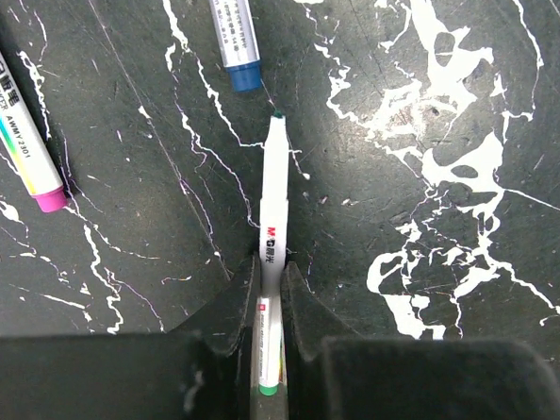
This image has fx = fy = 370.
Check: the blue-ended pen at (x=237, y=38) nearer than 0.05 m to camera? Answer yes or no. no
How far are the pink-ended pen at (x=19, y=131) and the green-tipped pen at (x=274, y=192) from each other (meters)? 0.08 m
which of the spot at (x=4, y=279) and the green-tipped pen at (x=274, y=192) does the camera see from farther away the spot at (x=4, y=279)
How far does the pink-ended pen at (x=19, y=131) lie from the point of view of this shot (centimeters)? 12 cm
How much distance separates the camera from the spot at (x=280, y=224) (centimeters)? 14 cm
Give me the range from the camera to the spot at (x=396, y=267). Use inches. 6 in
